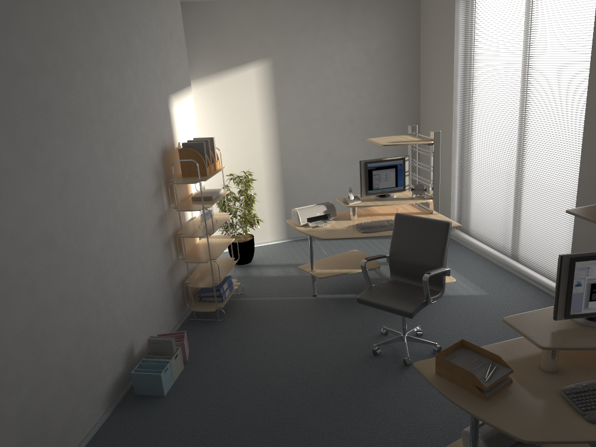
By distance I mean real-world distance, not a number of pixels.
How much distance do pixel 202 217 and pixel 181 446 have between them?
214cm

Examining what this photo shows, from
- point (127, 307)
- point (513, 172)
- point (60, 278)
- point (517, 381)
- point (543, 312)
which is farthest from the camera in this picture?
point (513, 172)

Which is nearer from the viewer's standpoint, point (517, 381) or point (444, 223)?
point (517, 381)

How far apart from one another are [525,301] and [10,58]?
456 cm

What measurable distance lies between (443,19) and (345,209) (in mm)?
2625

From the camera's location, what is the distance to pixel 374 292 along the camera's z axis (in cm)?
412

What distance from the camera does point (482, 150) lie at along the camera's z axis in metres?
5.85

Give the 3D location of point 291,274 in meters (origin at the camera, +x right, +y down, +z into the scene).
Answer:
(-0.08, 0.57, 5.92)

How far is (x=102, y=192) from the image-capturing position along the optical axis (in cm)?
376

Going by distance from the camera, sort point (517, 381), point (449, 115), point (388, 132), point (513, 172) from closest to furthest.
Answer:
1. point (517, 381)
2. point (513, 172)
3. point (449, 115)
4. point (388, 132)

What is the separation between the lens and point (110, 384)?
384 centimetres

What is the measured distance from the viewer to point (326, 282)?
5.63m

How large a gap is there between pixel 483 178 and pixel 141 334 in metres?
4.02

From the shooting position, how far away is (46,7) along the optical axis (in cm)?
318

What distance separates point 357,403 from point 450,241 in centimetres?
333

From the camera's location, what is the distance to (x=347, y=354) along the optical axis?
14.1 feet

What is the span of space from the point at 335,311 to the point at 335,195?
231 centimetres

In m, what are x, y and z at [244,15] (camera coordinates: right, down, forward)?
(-0.61, -2.40, 6.01)

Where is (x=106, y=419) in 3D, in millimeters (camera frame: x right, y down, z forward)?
(-1372, 1404, 3739)

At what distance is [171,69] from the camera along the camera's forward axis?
4872mm

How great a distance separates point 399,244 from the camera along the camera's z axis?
4.33 meters

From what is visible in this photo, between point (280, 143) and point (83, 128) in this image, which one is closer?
point (83, 128)

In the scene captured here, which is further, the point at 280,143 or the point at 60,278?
the point at 280,143
